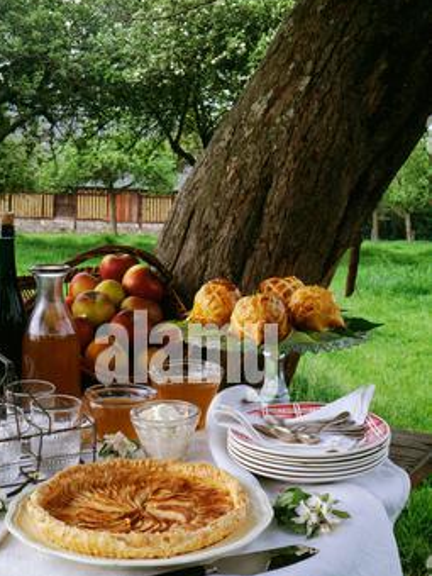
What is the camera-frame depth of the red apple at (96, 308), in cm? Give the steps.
Edge pixels: (71, 308), (115, 308)
True size across the line of sight ≈ 10.6 cm
Size in the image = 115 − 71 = 44 px
Focal length ≈ 900 px
Depth = focal length × true size / size in the image = 900 × 10.6 / 44 = 216.8 cm
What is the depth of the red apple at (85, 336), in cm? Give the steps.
Edge pixels: (76, 317), (84, 350)
True size across the line of sight ≈ 7.9 cm
Size in the image = √((84 − 76)² + (350 − 317)²) = 34 px
Depth = focal length × true size / size in the image = 900 × 7.9 / 34 = 209.1 cm
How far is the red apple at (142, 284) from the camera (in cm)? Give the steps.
Edge pixels: (121, 282), (162, 282)
True size across the line of sight ≈ 10.2 cm
Size in the image = 162 − 121 = 41 px
Depth = focal length × true size / size in the image = 900 × 10.2 / 41 = 223.9 cm
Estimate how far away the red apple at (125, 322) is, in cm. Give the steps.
Edge pixels: (129, 311), (129, 341)
True size across the line of sight ≈ 7.1 cm
Size in the image = 341 − 311 = 30 px
Depth = focal length × true size / size in the image = 900 × 7.1 / 30 = 213.0 cm
